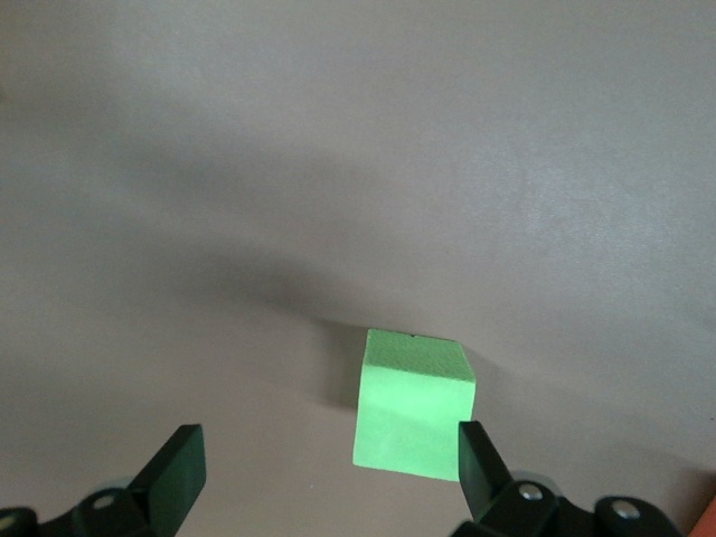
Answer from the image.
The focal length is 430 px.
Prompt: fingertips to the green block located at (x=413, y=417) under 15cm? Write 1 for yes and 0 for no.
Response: 1

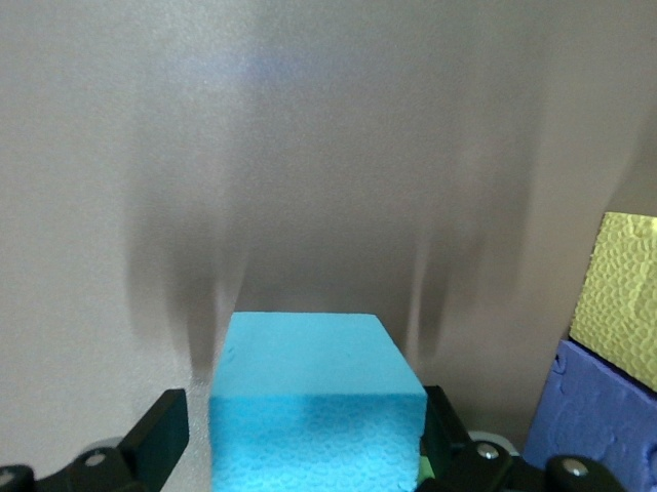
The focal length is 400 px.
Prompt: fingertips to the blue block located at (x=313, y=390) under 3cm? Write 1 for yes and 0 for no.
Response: 0

